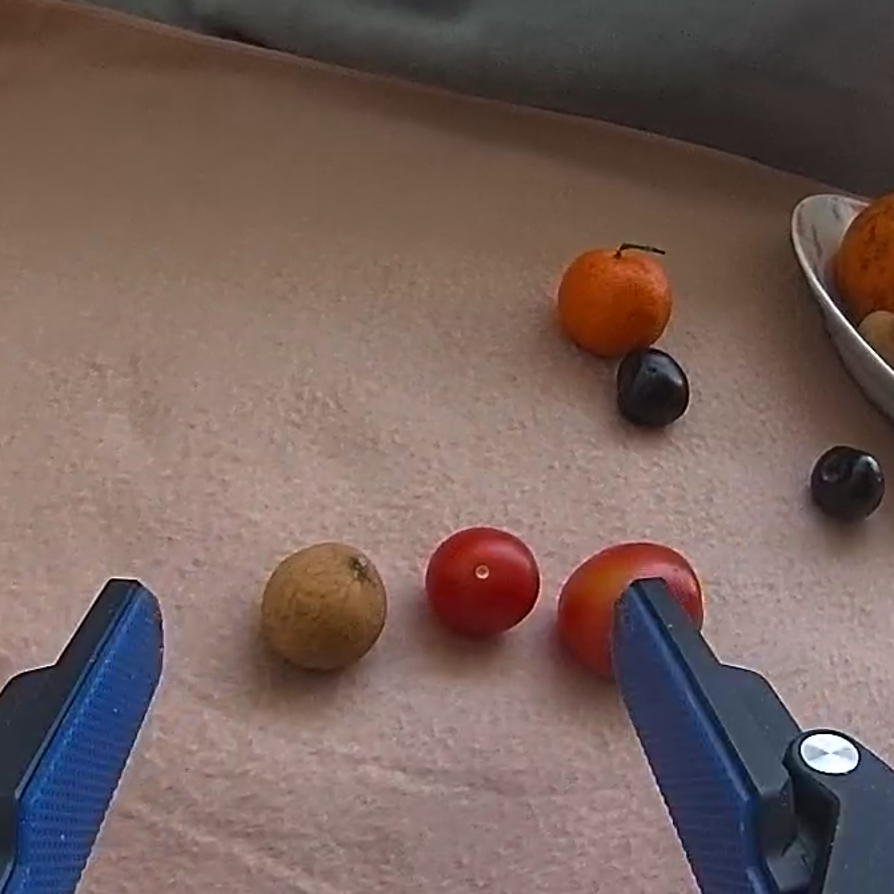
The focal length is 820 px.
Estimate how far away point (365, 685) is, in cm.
16.1
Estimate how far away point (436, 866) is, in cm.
13.5
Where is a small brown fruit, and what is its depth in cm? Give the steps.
Pixel: (325, 601)
Opposite edges: (295, 663), (353, 548)
Size in pixels = sqrt((353 - 295)**2 + (663 - 548)**2) = 129 px
Physical size ~ 2.6 cm
Distance from the camera = focal length * physical size / size in pixels = 820 * 2.6 / 129 = 16.5 cm
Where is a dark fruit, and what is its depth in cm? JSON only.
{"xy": [652, 379], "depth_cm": 23.4}
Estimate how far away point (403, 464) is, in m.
0.207
